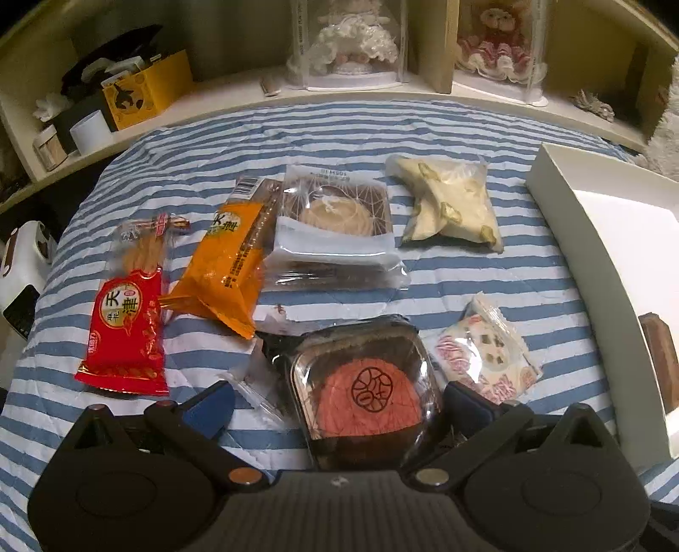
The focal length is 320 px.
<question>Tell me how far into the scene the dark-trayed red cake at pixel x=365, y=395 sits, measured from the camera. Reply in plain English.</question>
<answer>The camera is 5.2 in from the dark-trayed red cake at pixel x=365, y=395.</answer>
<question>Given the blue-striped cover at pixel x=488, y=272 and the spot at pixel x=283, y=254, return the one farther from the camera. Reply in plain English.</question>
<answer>Farther: the blue-striped cover at pixel x=488, y=272</answer>
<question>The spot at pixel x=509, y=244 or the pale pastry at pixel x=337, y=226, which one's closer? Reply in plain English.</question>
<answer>I'd say the pale pastry at pixel x=337, y=226.</answer>
